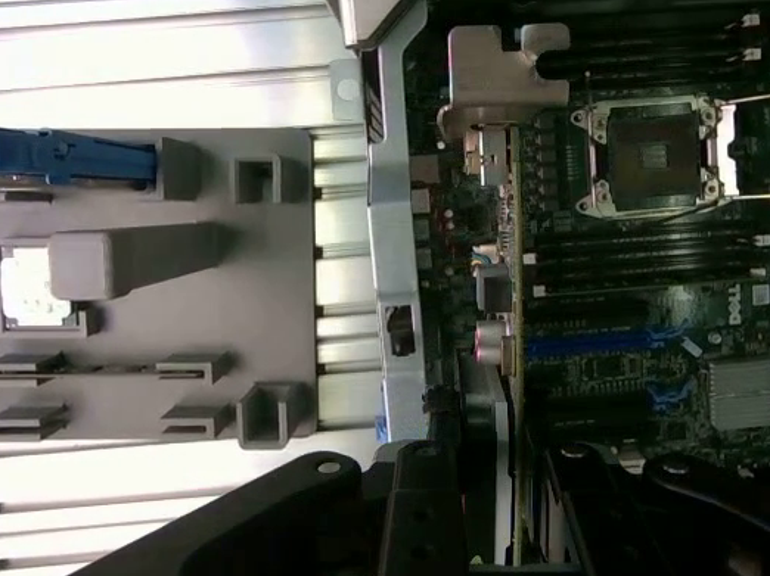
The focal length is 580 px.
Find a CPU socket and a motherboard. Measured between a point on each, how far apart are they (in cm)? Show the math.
CPU socket: at (652, 146), depth ~ 36.7 cm
Motherboard: at (652, 257), depth ~ 37.2 cm
Gap in the image plane ~ 7.0 cm
Depth gap = 37.2 - 36.7 = 0.5 cm
Total distance = sqrt(gap in the image plane**2 + depth gap**2) = sqrt(7.0**2 + 0.5**2) = 7.0 cm
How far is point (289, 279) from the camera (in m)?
0.386
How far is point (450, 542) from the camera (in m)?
0.077
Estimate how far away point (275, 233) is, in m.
0.384
